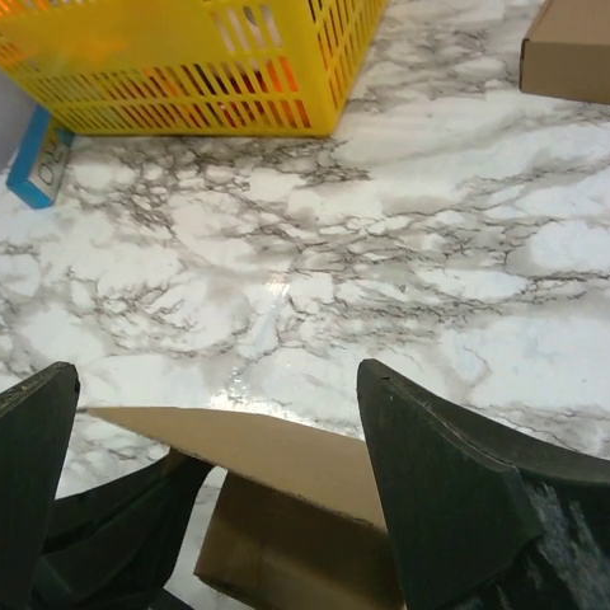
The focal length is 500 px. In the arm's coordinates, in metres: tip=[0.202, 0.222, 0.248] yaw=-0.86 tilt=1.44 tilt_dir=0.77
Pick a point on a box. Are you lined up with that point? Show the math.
Box: pixel (580, 45)
Where the gripper would land if it went straight down: (369, 506)
Offset right in the image ≈ 0.211 m
Offset up in the image ≈ 0.294 m
Image right, in the arm's axes = (cos(yaw), sin(yaw)) = (cos(-0.86), sin(-0.86)) = (0.652, -0.758)
Image up, in the arm's axes = (-sin(yaw), cos(yaw)) = (0.758, 0.652)
Move = offset right × image right + offset up × image up = 0.211 × (0.652, -0.758) + 0.294 × (0.758, 0.652) = (0.360, 0.032) m
New position = tip + move = (0.202, 0.222) + (0.360, 0.032) = (0.562, 0.254) m
Distance to move = √(0.360² + 0.032²) = 0.361 m
Lined up (within 0.02 m)? 0.361 ≥ 0.02, so no
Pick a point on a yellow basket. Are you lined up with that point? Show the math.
Yellow basket: pixel (113, 66)
Where the gripper would land if it went straight down: (369, 506)
Offset right in the image ≈ -0.167 m
Offset up in the image ≈ 0.407 m
Image right, in the arm's axes = (cos(yaw), sin(yaw)) = (cos(-0.86), sin(-0.86)) = (0.652, -0.758)
Image up, in the arm's axes = (-sin(yaw), cos(yaw)) = (0.758, 0.652)
Move = offset right × image right + offset up × image up = -0.167 × (0.652, -0.758) + 0.407 × (0.758, 0.652) = (0.200, 0.392) m
New position = tip + move = (0.202, 0.222) + (0.200, 0.392) = (0.402, 0.614) m
Distance to move = √(0.200² + 0.392²) = 0.440 m
Lined up (within 0.02 m)? 0.440 ≥ 0.02, so no
